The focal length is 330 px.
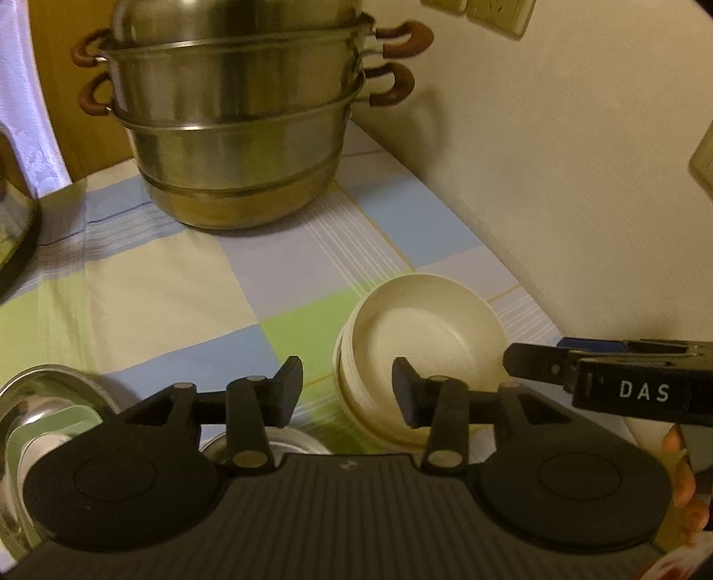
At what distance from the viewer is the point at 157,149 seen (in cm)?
24.9

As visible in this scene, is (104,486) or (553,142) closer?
(104,486)

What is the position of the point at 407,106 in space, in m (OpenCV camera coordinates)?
(0.088, -0.264, 0.441)

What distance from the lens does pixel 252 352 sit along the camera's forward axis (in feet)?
0.91

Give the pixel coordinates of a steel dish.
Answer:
(49,401)

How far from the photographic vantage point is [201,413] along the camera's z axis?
0.09 m

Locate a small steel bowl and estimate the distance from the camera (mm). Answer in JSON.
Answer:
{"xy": [290, 441], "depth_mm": 194}

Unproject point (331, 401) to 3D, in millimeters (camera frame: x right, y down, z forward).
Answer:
(-14, 96, 261)

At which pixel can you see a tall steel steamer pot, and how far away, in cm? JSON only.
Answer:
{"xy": [235, 120], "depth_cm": 23.6}

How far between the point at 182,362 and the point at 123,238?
186 mm

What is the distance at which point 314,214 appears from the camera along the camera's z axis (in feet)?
1.27

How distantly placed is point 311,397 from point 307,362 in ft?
0.10

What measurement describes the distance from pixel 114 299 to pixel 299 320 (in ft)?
0.65

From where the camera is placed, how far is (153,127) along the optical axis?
22.4 centimetres

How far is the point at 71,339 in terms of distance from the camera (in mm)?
244

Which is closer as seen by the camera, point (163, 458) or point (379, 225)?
point (163, 458)

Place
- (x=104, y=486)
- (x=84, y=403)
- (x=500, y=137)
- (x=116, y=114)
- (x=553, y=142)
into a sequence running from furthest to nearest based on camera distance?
(x=500, y=137) → (x=553, y=142) → (x=116, y=114) → (x=84, y=403) → (x=104, y=486)

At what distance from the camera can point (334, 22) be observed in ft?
0.72

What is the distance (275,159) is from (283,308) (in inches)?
5.41

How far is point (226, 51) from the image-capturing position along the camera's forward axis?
18.9cm
